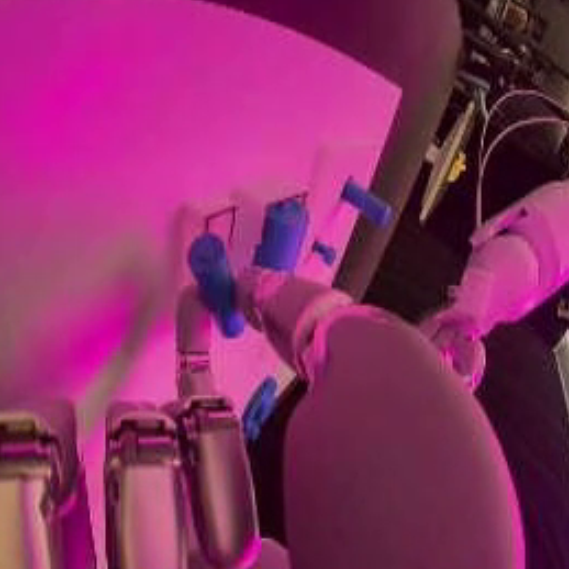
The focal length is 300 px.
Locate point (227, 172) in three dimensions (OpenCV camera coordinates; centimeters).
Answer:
(-2.6, -4.3, 13.8)

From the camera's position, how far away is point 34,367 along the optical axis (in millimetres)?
84

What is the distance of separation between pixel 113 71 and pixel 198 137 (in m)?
0.044

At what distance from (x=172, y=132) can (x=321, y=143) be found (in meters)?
0.125

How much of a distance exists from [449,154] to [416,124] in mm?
1318

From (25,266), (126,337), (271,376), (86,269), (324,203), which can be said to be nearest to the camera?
(25,266)

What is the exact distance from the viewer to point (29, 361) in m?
0.081

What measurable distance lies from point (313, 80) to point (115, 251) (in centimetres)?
13.1

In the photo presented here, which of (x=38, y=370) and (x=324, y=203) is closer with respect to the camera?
(x=38, y=370)

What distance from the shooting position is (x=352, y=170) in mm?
273

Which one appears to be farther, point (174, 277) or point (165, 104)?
point (174, 277)

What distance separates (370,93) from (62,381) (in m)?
0.267

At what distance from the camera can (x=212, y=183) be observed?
0.133 meters

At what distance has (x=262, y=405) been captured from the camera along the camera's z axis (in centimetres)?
34.1

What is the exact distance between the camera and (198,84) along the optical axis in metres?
0.104

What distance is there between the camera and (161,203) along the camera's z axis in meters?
0.113

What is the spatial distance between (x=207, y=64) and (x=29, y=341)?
0.341 ft

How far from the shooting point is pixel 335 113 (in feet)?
0.656

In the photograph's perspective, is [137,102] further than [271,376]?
No

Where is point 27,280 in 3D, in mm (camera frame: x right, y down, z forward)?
(-81, -6, 73)

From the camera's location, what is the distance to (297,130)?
0.173m

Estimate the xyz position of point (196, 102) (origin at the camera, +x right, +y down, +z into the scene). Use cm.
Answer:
(-3.2, -5.8, 10.7)

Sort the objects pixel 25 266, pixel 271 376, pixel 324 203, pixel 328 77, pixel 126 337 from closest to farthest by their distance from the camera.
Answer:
1. pixel 25 266
2. pixel 126 337
3. pixel 328 77
4. pixel 324 203
5. pixel 271 376
